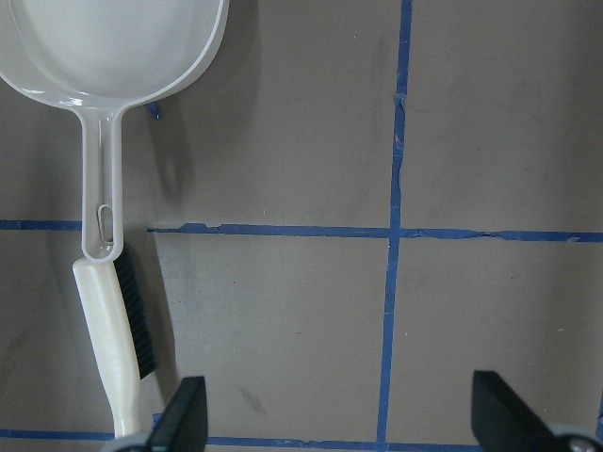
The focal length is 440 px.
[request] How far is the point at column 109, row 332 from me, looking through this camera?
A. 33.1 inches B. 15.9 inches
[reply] B
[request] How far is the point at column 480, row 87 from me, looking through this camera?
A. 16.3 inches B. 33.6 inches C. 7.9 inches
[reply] A
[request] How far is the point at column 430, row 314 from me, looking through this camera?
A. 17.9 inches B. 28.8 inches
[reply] A
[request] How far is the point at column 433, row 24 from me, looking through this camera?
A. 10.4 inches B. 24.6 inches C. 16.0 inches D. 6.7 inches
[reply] C
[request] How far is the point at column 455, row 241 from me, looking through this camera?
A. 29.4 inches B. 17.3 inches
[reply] B
